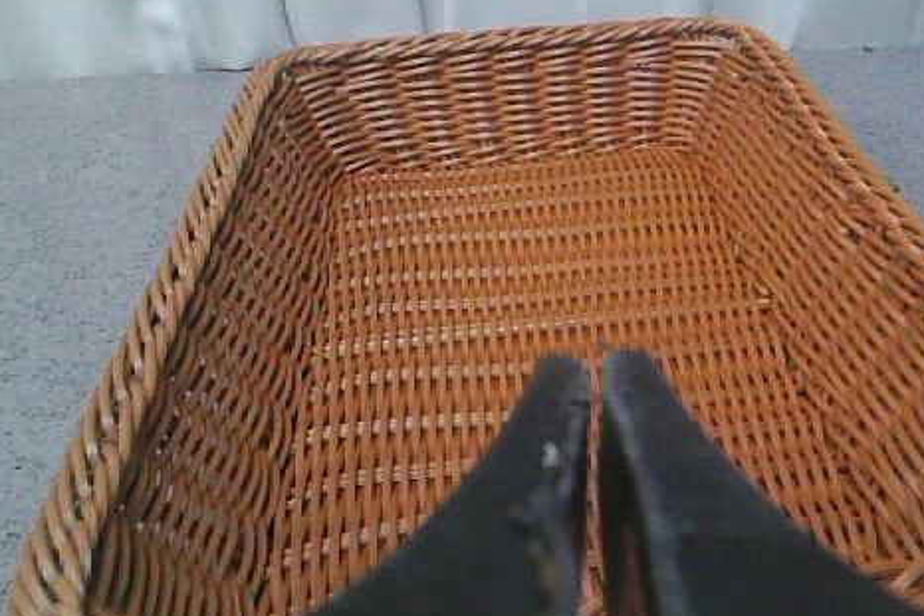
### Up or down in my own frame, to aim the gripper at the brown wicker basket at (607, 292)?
down

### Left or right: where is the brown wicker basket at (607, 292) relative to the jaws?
right

